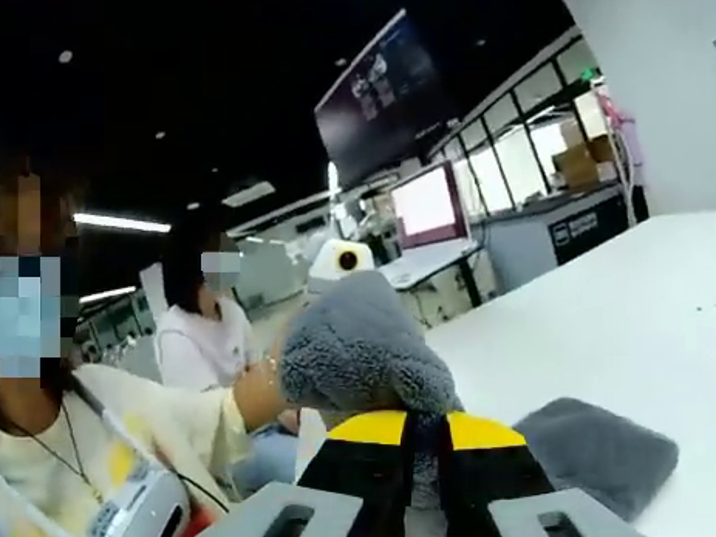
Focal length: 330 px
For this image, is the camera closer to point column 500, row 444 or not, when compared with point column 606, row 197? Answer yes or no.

yes

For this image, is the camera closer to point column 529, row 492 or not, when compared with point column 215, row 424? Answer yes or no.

yes

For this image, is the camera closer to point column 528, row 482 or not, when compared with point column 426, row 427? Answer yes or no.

yes

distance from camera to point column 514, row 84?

The depth of point column 514, row 84 is 3479 mm.

